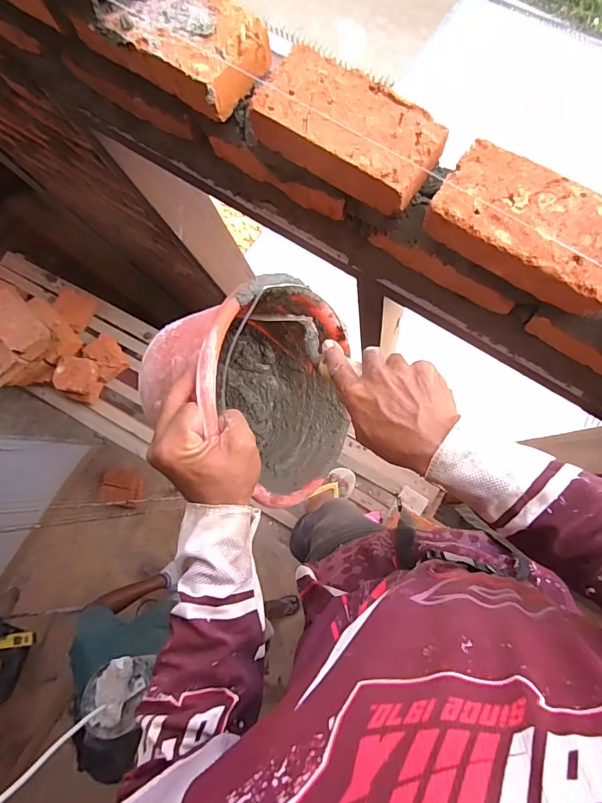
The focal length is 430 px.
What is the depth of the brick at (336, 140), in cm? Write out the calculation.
Opposite edges: (261, 84), (425, 179)
Physical span ~ 20.2 cm
Span in the image = sqrt((425 - 261)**2 + (179 - 84)**2) = 190 px
Distance = focal length * physical span / span in the image = 430 * 20.2 / 190 = 45.7 cm
